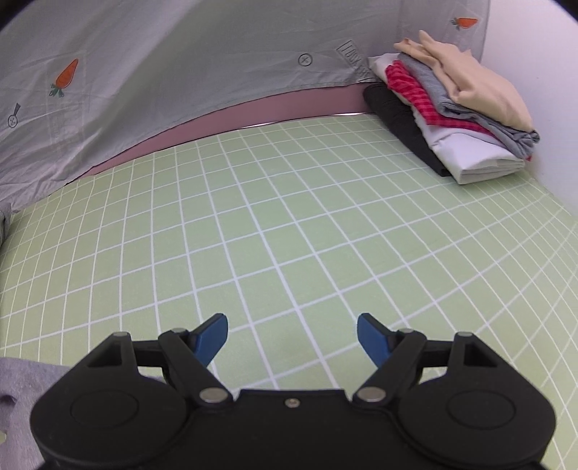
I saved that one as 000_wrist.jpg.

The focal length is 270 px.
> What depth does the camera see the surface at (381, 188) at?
0.321 m
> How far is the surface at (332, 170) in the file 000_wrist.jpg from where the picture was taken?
0.347 m
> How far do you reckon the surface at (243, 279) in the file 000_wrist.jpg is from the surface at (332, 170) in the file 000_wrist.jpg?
0.198 m
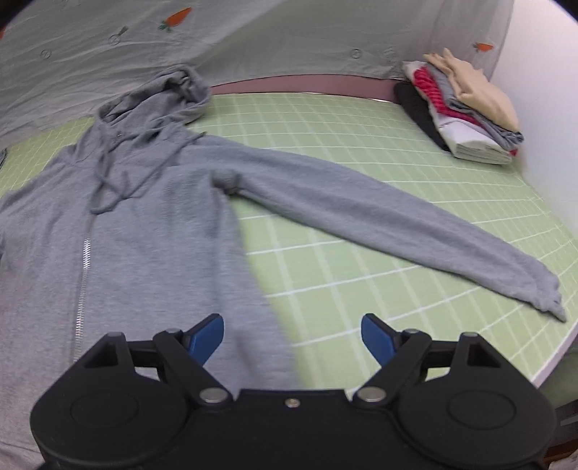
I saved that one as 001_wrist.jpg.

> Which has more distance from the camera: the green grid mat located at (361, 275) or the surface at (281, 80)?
the surface at (281, 80)
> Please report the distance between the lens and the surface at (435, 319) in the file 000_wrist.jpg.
0.201 m
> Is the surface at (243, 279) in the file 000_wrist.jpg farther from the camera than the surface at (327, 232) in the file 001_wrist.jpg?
no
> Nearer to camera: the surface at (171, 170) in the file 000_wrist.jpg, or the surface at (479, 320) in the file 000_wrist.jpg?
the surface at (479, 320) in the file 000_wrist.jpg
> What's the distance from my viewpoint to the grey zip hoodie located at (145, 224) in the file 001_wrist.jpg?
0.237 m
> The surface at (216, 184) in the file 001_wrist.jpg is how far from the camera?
0.271 m
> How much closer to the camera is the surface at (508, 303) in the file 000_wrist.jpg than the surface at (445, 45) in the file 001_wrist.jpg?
0.324 m
